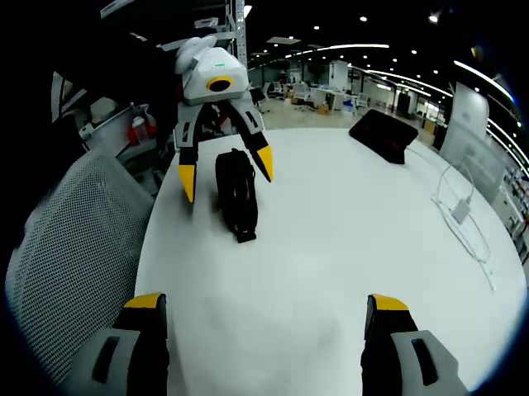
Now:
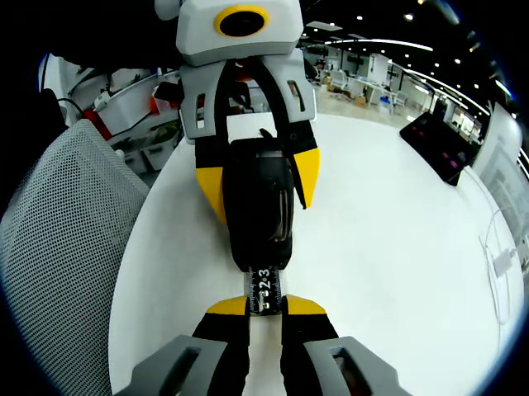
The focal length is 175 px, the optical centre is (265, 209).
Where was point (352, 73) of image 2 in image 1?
[314, 83]
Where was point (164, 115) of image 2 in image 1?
[144, 145]
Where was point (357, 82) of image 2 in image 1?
[319, 91]
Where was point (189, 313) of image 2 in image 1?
[202, 263]
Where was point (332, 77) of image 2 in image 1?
[295, 90]
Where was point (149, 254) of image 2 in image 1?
[166, 236]
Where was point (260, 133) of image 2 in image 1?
[231, 150]
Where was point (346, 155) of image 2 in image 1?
[299, 156]
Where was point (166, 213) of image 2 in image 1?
[174, 210]
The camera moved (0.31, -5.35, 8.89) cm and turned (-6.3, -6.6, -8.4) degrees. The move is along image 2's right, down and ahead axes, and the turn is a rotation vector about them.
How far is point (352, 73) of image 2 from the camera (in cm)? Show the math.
Same point in image 1: (314, 83)
Lens distortion: too large to triangulate
Depth by eye ≈ 303.1 cm
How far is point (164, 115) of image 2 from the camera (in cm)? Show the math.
Same point in image 1: (144, 145)
Lens distortion: too large to triangulate
Depth by eye ≈ 84.6 cm
